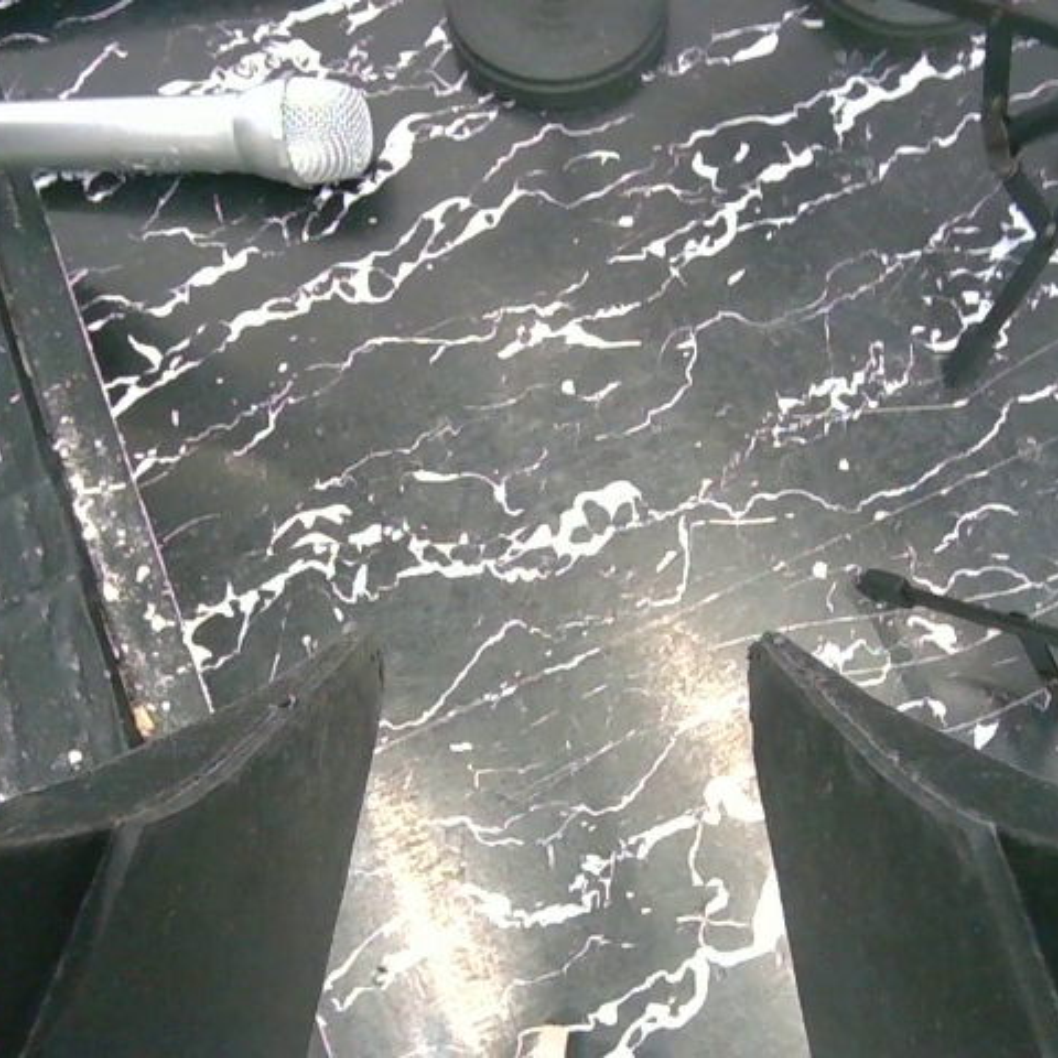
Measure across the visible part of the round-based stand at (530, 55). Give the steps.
True span ≈ 10.2 cm
Edges: (457, 55), (660, 55)
Span in the image = 660 − 457 = 203 px
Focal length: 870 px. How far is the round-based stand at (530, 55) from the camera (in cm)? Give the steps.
Depth = focal length × true span / span in the image = 870 × 10.2 / 203 = 43.7 cm
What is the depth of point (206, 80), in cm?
44.7
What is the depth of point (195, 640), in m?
0.37
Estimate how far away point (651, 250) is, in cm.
40.9
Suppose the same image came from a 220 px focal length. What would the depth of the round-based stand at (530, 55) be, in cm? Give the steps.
Depth = focal length × true span / span in the image = 220 × 10.2 / 203 = 11.1 cm
